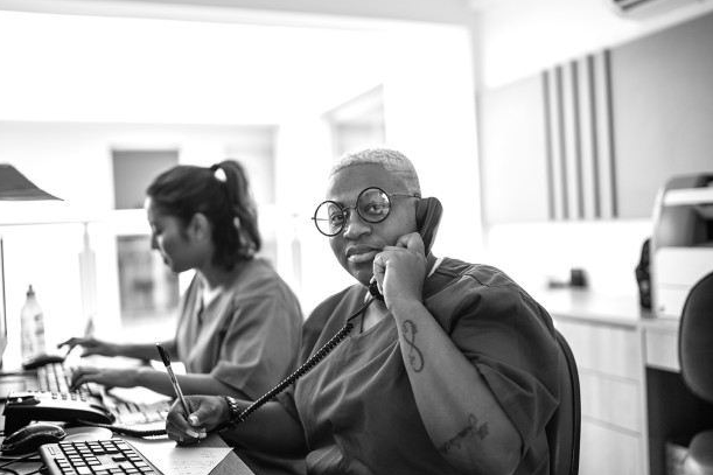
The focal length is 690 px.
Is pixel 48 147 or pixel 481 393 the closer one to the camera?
pixel 481 393

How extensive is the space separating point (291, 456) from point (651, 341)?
1.59m

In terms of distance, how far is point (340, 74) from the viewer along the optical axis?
518 cm

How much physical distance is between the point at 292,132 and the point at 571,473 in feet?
18.9

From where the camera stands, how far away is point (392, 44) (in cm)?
388

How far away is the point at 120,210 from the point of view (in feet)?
9.12

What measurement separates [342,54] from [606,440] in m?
3.11

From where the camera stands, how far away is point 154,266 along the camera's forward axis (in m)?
8.91

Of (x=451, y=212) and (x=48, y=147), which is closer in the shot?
(x=451, y=212)

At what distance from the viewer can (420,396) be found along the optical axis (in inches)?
43.7

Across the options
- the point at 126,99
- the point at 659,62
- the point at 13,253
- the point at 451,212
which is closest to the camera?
the point at 13,253

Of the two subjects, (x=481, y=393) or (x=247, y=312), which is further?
(x=247, y=312)

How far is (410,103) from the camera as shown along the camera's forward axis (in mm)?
3782

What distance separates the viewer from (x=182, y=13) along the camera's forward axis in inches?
117

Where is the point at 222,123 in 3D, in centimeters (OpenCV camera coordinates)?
(-151, -129, 772)

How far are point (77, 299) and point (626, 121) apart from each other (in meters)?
2.61

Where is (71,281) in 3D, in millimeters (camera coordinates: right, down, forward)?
(-1160, 181, 2790)

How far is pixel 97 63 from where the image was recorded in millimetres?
5244

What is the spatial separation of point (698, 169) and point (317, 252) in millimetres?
1940

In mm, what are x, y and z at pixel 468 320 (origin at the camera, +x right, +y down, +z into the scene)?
(189, 140, 1158)

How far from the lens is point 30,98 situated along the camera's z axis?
242 inches

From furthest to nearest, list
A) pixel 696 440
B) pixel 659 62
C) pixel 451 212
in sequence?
pixel 451 212, pixel 659 62, pixel 696 440

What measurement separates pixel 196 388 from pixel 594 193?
8.05 ft
